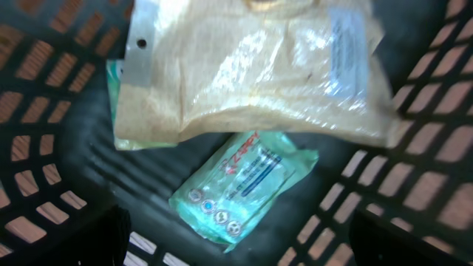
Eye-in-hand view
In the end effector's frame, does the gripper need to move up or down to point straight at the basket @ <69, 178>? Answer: Down
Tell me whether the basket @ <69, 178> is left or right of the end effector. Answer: Left
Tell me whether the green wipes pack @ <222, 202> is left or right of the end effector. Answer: Left
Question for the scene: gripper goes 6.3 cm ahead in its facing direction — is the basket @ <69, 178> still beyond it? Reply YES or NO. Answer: YES
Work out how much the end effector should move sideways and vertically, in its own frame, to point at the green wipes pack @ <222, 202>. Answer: Left 1.2 cm, down 7.5 cm
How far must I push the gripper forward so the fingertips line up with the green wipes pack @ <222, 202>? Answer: Around 9.3 cm
